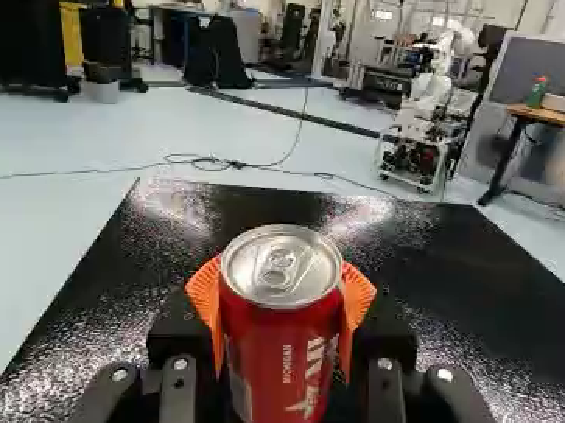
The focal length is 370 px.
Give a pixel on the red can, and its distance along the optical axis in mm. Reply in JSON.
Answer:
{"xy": [282, 344], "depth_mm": 157}

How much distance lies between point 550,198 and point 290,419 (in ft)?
11.740

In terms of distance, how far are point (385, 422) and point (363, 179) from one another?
293.7cm

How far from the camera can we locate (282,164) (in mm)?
2987

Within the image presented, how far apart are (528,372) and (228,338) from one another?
9.30 inches

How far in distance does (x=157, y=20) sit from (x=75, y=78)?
3571mm

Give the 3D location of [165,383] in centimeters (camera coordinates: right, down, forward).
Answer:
(-3.8, 5.6, 12.1)

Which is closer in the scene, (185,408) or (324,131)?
(185,408)

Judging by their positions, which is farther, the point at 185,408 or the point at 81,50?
the point at 81,50

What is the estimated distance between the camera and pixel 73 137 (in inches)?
112.49

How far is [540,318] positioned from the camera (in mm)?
329

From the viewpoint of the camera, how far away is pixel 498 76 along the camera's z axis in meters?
2.958

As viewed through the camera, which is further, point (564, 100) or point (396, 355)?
point (564, 100)

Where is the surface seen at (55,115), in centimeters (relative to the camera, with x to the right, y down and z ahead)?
(-199.9, -84.0, 330.0)

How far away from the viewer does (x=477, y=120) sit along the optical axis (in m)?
3.161

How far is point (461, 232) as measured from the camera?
46.3 centimetres

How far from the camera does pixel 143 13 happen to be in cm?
652.1

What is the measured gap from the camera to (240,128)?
3783 mm
